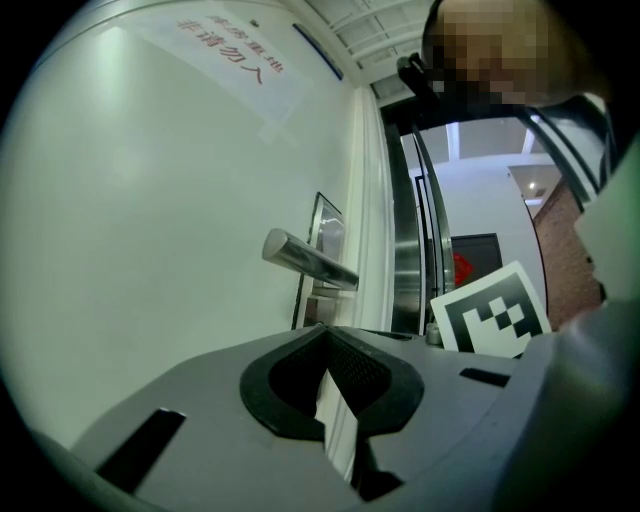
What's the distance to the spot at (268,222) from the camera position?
around 15.4 cm

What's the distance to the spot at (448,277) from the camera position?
around 39.2 cm

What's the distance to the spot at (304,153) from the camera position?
around 20.2 cm

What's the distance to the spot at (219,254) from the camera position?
around 11.4 cm

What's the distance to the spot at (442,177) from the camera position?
around 257.8 cm

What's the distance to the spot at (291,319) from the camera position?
around 16.9 cm

